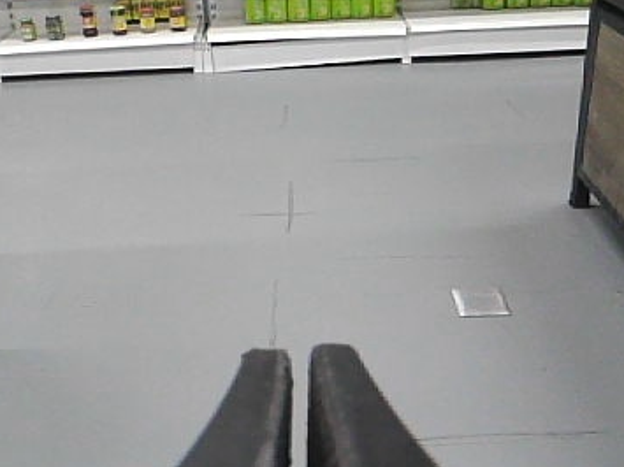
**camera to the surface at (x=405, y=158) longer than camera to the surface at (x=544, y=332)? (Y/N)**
Y

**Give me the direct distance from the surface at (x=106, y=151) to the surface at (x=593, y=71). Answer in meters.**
1.65 metres

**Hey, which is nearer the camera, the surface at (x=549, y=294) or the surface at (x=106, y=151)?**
the surface at (x=549, y=294)

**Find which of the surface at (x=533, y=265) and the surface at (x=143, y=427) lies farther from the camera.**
the surface at (x=533, y=265)

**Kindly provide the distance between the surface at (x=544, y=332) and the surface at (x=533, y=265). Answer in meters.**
0.31 metres

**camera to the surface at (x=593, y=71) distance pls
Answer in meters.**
2.24 metres

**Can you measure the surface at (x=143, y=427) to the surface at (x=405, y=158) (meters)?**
1.50 metres

